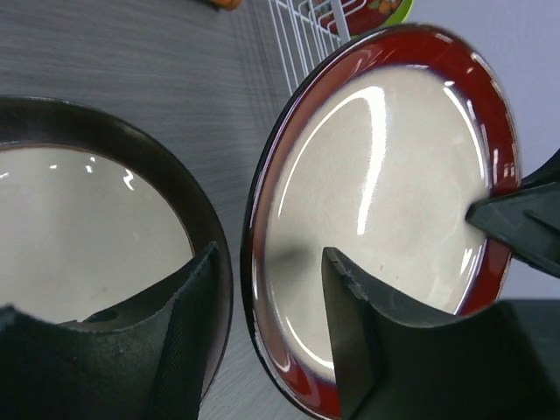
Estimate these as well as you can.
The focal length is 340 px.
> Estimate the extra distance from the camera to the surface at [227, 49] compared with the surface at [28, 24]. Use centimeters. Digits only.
15.6
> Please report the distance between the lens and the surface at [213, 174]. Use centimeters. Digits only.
32.5
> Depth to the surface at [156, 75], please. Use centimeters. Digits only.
29.6
